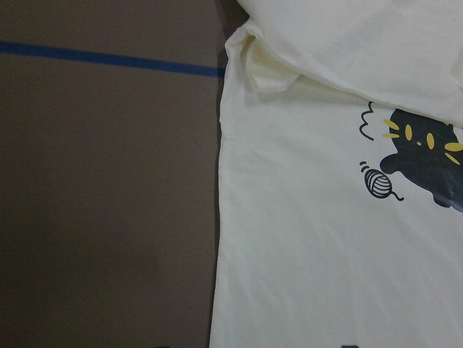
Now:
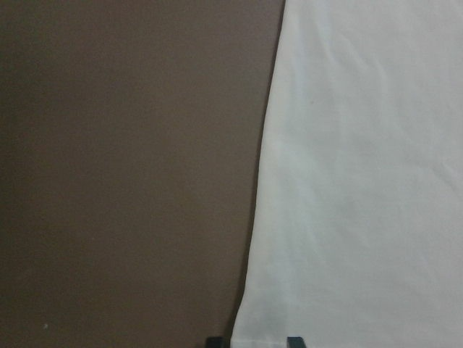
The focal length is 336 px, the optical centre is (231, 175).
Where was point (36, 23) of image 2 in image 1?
[34, 324]
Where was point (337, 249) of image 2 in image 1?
out of view
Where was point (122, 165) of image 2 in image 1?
out of view
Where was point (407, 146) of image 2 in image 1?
out of view
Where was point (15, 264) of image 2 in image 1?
out of view
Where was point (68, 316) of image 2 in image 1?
out of view
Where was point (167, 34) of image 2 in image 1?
[135, 311]
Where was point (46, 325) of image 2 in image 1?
out of view
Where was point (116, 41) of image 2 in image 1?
[97, 326]
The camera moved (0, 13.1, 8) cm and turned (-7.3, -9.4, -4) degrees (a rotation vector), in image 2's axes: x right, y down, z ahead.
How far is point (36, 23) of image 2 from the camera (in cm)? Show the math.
In image 1: (34, 324)
Lens distortion: small
Without the rotation = (34, 324) rotated by (7.3, 9.4, 4) degrees = (101, 256)
Shift in y = 256 - 23 = 233 px
Pixels from centre = 256 - 175 = 81 px
Depth = (focal length * move down - pixels from centre * move ahead) / shift = (336 * 13.1 - 81 * 8) / 233 = (4401.6 - 648) / 233 = 3753.6 / 233 = 16.1 cm
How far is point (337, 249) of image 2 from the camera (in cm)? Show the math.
In image 1: out of view, so can't triangulate
Depth ~ 16.9 cm
